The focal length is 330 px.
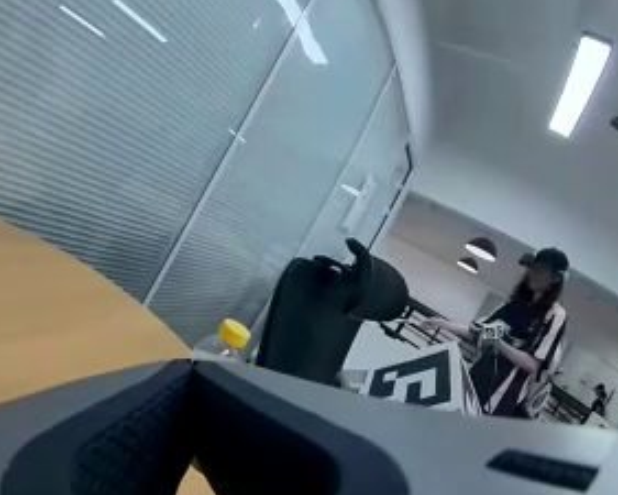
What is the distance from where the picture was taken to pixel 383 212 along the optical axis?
138.84 inches

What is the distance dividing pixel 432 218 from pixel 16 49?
4.55m

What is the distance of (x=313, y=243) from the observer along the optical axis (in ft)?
7.62

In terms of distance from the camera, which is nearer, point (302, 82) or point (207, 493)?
point (207, 493)

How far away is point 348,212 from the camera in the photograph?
8.558 ft

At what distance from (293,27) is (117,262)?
1.11 meters

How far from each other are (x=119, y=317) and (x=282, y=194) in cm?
118.8

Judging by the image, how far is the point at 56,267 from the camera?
21.78 inches

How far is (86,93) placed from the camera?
0.63 meters

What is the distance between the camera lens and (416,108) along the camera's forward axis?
2.79m

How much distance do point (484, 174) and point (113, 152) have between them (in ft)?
12.21

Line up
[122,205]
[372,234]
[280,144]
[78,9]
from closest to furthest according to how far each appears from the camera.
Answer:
[78,9], [122,205], [280,144], [372,234]

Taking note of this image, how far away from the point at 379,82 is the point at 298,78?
2.943 ft

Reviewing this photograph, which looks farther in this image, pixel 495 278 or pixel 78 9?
pixel 495 278

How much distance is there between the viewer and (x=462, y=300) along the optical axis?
4993mm

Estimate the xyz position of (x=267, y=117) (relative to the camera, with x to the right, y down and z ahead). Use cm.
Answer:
(-14.8, -51.7, 126.7)

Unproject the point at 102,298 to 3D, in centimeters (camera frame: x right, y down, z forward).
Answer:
(-40.6, 11.5, 58.2)

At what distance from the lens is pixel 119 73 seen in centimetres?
67.9

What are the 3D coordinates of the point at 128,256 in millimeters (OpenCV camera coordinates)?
(-607, 43, 1024)

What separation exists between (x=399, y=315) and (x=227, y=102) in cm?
85.6

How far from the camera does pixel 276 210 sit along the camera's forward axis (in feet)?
5.50

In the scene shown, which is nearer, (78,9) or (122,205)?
(78,9)

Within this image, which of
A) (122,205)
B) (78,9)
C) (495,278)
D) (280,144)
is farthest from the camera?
(495,278)
